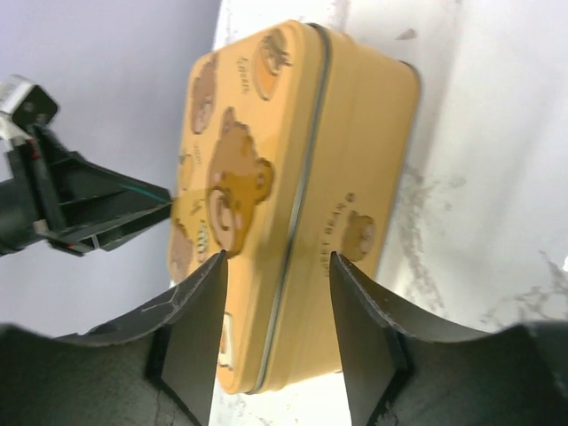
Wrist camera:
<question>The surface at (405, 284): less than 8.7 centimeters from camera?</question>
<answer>nope</answer>
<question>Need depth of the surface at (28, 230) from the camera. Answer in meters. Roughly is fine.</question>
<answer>Maybe 0.25 meters.</answer>
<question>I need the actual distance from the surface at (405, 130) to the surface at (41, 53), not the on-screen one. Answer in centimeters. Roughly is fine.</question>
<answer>41 centimeters or so.</answer>
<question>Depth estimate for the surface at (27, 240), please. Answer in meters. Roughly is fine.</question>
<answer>Roughly 0.28 meters from the viewpoint.</answer>
